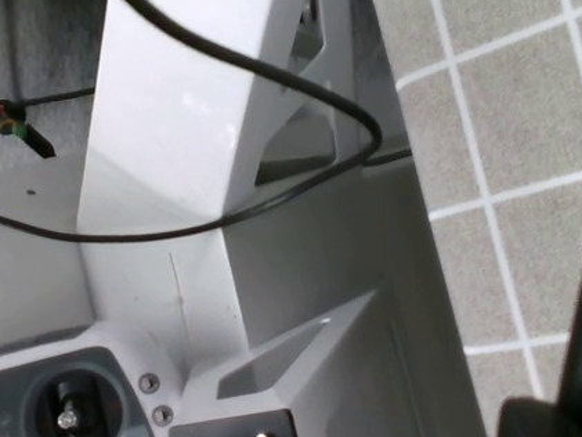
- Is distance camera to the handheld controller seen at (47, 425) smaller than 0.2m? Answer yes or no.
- no
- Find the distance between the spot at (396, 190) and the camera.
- ~0.572m
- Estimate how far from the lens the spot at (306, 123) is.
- ~0.495m
